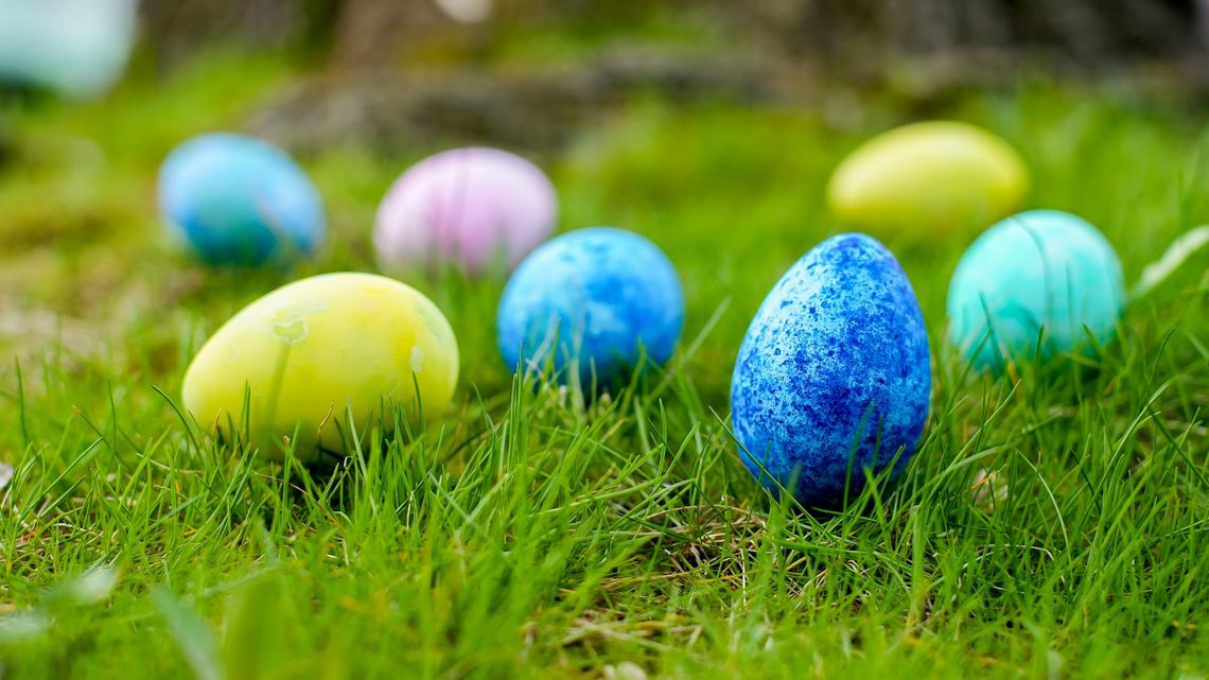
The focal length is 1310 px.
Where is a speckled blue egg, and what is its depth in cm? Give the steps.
Pixel: (831, 375)
Edges: (801, 500), (865, 236)
Apparent size = √((865 - 801)² + (500 - 236)²) = 272 px
Physical size ≈ 5.5 cm
Depth = focal length × physical size / apparent size = 1310 × 5.5 / 272 = 26.5 cm
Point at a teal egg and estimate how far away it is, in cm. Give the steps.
Pixel: (1035, 290)
Edges: (949, 324), (1117, 258)
Apparent size = √((1117 - 949)² + (324 - 258)²) = 180 px
Physical size ≈ 4.5 cm
Depth = focal length × physical size / apparent size = 1310 × 4.5 / 180 = 32.8 cm
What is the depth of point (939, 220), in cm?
45.9
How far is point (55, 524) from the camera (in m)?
0.261
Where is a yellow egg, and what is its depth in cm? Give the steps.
Pixel: (322, 363)
Edges: (185, 395), (454, 336)
Apparent size = √((454 - 185)² + (395 - 336)²) = 275 px
Physical size ≈ 5.8 cm
Depth = focal length × physical size / apparent size = 1310 × 5.8 / 275 = 27.6 cm
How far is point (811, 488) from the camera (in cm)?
27.1
